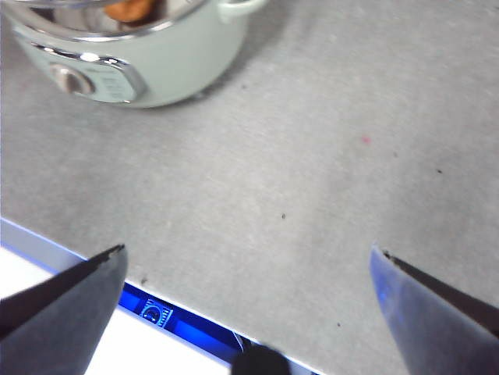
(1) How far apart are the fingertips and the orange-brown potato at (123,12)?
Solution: 31.9 centimeters.
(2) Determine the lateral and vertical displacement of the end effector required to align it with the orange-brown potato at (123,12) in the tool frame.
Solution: 12.9 centimeters left, then 10.6 centimeters up.
